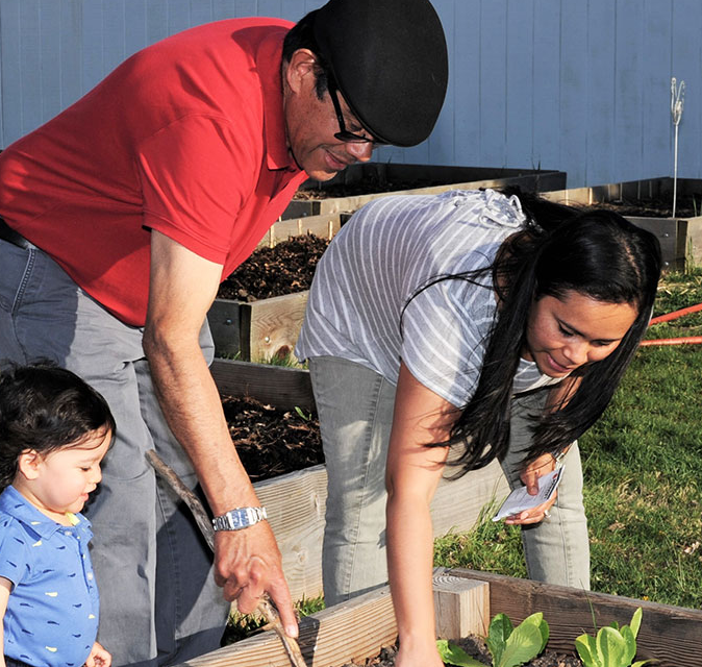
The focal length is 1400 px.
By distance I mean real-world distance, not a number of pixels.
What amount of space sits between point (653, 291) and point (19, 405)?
1171mm

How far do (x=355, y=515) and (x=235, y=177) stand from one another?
1014 millimetres

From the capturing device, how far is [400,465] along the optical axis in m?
2.42

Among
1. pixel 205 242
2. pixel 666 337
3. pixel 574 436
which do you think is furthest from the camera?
pixel 666 337

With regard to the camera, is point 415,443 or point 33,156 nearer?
point 415,443

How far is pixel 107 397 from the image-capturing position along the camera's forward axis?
116 inches

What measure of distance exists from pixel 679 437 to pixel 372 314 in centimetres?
255

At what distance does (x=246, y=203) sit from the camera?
2625mm

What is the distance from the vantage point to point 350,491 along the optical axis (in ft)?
10.2

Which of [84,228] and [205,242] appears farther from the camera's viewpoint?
[84,228]

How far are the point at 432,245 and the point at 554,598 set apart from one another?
0.94m

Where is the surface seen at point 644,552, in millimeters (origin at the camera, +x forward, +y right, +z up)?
(4130, 863, -645)

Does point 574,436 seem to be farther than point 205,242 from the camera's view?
Yes

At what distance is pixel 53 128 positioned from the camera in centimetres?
288

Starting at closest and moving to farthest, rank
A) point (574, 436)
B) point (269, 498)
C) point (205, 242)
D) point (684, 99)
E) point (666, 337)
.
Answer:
point (205, 242), point (574, 436), point (269, 498), point (666, 337), point (684, 99)

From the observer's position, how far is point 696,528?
4306 millimetres

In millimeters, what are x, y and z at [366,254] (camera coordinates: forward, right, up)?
(2946, 31, 164)

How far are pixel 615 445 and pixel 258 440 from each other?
1298 millimetres

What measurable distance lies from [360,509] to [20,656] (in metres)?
0.83

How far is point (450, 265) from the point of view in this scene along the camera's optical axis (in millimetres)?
2584

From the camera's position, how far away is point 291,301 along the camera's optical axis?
6.12 meters

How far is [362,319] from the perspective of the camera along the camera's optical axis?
119 inches

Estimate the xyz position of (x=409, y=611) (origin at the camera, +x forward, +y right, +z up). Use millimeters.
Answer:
(2394, 101, -476)
